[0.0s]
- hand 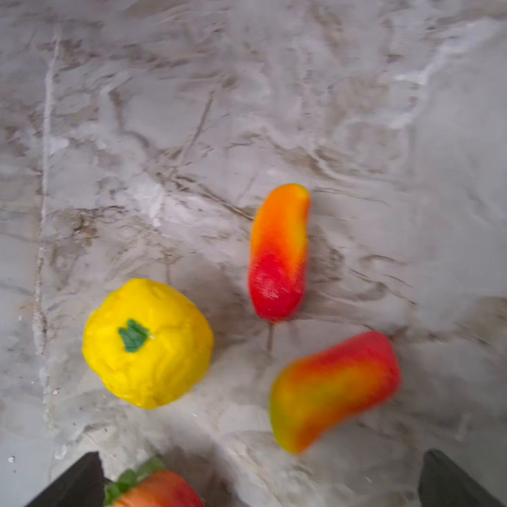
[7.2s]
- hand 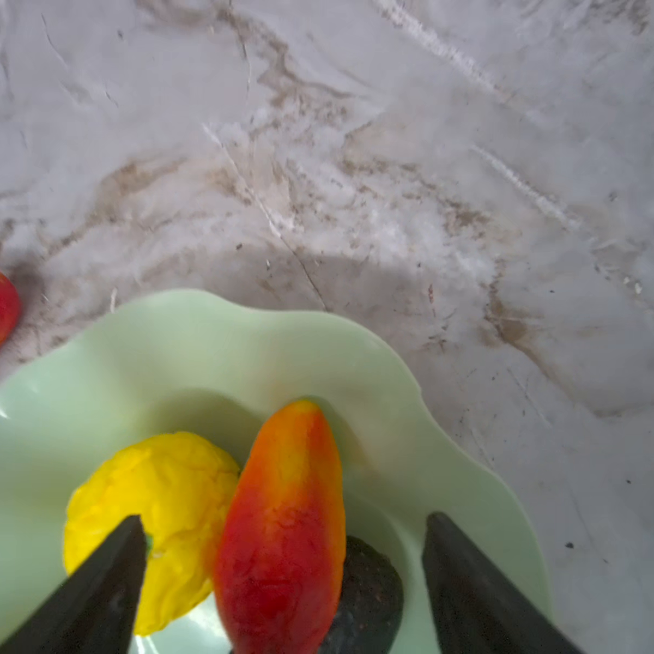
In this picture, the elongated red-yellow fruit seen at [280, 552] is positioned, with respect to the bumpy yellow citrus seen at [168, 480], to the right.
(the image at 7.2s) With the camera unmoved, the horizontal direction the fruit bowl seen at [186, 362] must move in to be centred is right.
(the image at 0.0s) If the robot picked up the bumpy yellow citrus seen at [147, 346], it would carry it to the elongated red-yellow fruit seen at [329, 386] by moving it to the right in the frame.
